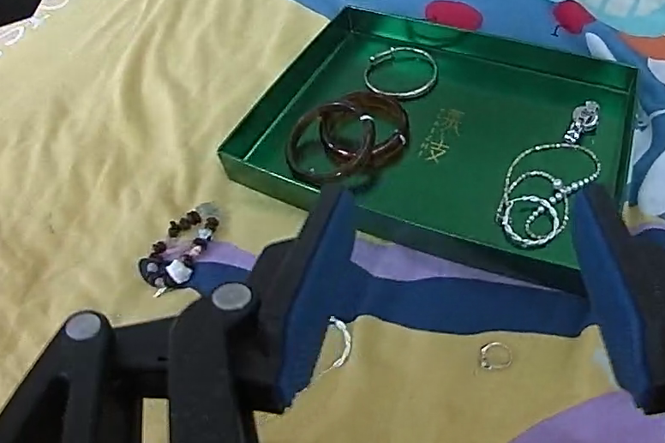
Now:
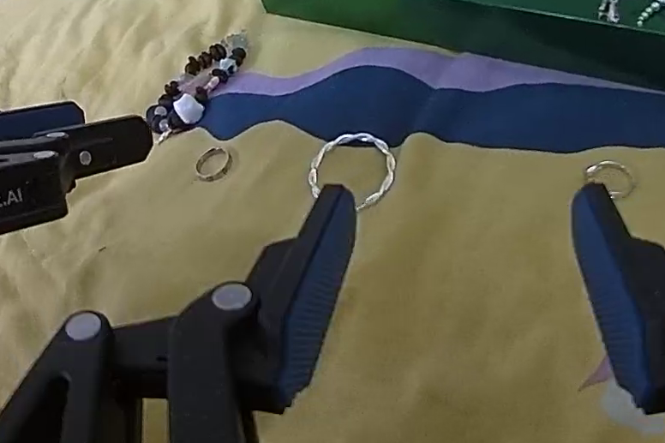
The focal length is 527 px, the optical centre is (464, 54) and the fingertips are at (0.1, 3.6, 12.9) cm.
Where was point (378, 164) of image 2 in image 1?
[338, 338]
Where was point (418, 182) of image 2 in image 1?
[367, 353]
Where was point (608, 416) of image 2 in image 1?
out of view
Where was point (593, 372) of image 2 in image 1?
out of view
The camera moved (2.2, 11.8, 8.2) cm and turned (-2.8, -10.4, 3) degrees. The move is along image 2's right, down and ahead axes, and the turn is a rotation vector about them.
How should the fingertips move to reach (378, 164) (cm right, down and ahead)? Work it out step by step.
Match in image 1: (338, 338)
Lens distortion: too large to triangulate
Estimated depth ≈ 22.8 cm
Right of the camera = (x - centre x) * depth / focal length = (378 - 464) * 22.8 / 527 = -3.7 cm
Down from the camera = (y - centre y) * depth / focal length = (164 - 54) * 22.8 / 527 = 4.8 cm
From the fingertips = (right, down, depth) - fingertips = (-3.7, 4.8, 22.8) - (0.1, 3.6, 12.9) = (-3.8, 1.2, 9.9) cm
Would closing now pinch that exact spot? no
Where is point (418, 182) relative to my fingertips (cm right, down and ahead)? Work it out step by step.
Match in image 1: (367, 353)
Lens distortion: too large to triangulate
Estimated depth ≈ 21.7 cm
Right of the camera = (x - centre x) * depth / focal length = (418 - 464) * 21.7 / 527 = -1.9 cm
Down from the camera = (y - centre y) * depth / focal length = (182 - 54) * 21.7 / 527 = 5.3 cm
From the fingertips = (right, down, depth) - fingertips = (-1.9, 5.3, 21.7) - (0.1, 3.6, 12.9) = (-2.0, 1.7, 8.8) cm
Would closing now pinch that exact spot? no
